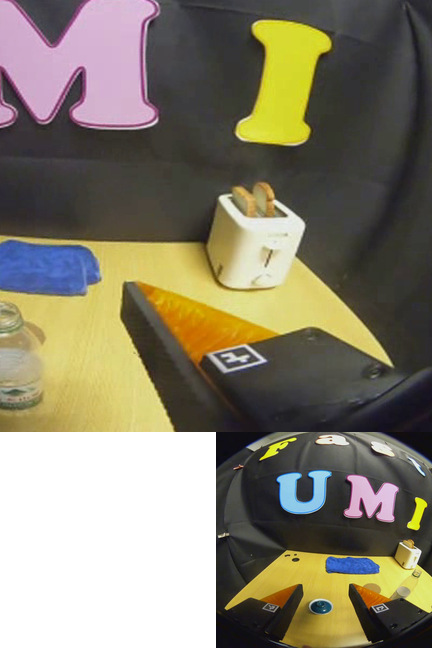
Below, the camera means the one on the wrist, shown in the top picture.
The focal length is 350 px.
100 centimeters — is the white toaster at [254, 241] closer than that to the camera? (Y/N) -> Y
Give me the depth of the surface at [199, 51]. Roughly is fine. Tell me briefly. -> Roughly 60 centimeters.
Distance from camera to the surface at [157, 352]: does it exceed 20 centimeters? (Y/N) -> N
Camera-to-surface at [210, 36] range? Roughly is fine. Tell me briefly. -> Estimated at 59 centimeters.
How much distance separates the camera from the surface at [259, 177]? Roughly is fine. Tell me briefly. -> 76 centimeters or so.
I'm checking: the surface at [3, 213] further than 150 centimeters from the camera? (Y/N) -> N
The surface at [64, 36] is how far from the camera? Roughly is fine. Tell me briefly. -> 50 centimeters, roughly.
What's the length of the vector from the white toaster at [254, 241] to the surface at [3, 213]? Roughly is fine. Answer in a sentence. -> It comes to 50 centimeters.
